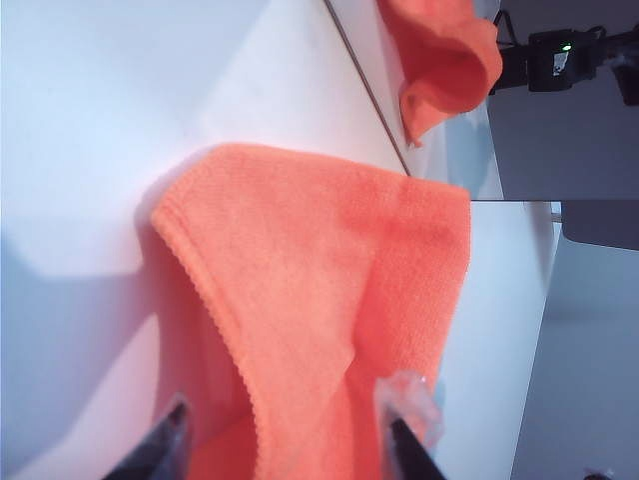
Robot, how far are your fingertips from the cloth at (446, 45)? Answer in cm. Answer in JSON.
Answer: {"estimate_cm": 26.9}
